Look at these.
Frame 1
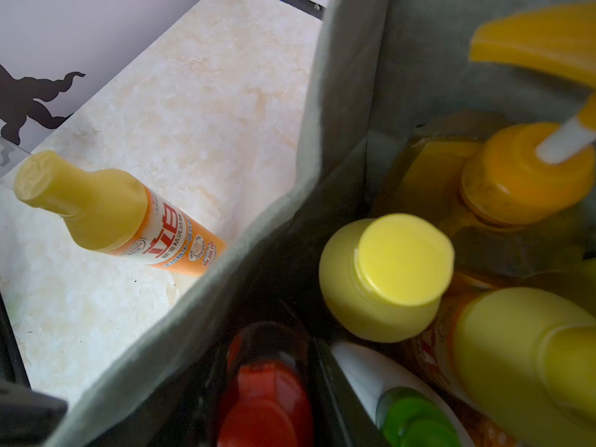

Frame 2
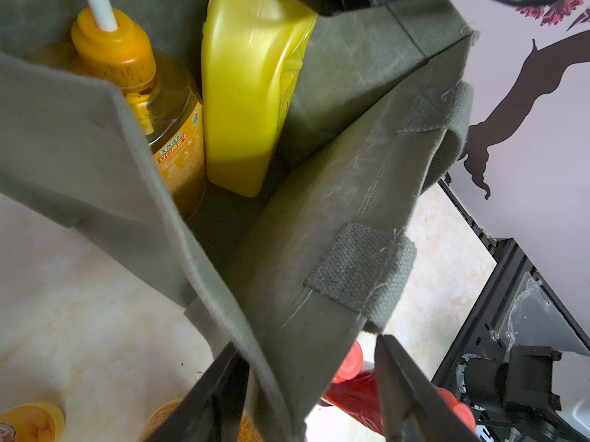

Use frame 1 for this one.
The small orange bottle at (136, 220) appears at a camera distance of 6 in.
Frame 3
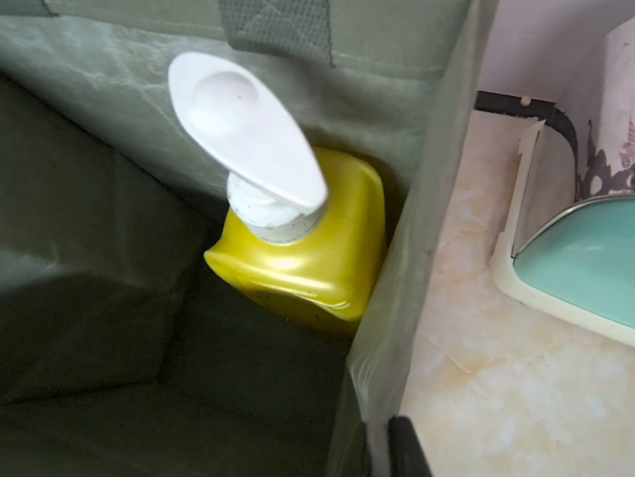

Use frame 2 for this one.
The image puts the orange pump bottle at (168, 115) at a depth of 7 in.
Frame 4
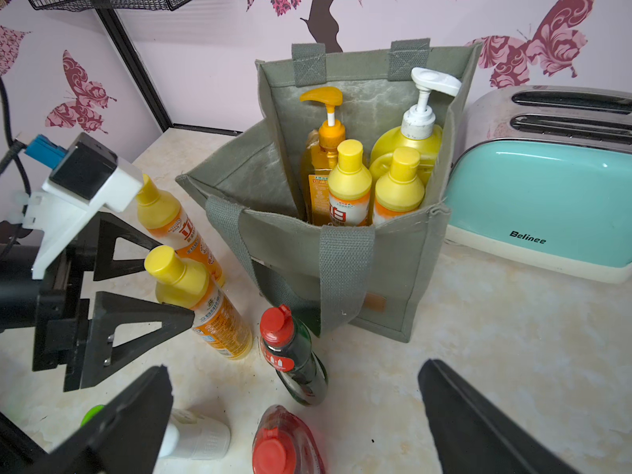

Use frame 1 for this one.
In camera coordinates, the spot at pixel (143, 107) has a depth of 17 in.
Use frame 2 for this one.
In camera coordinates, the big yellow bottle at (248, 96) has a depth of 8 in.
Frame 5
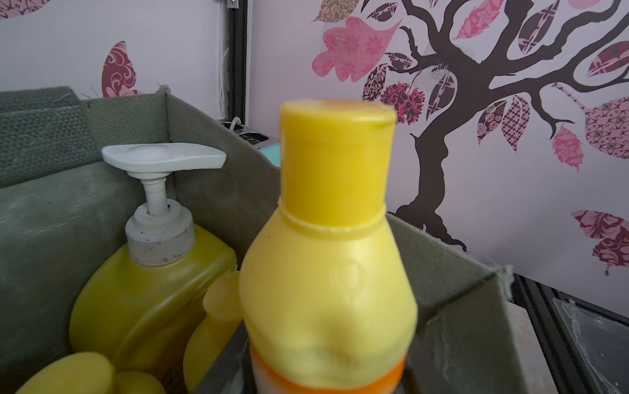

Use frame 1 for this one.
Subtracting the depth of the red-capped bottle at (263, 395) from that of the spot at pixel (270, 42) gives 15 in.
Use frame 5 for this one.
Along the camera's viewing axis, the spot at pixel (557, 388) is 15 in out.
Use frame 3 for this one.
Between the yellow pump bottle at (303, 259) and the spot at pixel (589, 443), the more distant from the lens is the spot at pixel (589, 443).
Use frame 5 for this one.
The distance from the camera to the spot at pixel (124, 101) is 6 in.
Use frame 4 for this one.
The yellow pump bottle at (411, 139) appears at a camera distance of 13 in.
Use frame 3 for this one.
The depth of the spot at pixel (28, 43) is 7 in.
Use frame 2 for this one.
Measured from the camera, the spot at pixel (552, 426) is 11 in away.
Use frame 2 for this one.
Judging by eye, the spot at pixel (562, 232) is 19 in from the camera.
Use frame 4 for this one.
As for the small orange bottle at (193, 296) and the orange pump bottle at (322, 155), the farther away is the orange pump bottle.
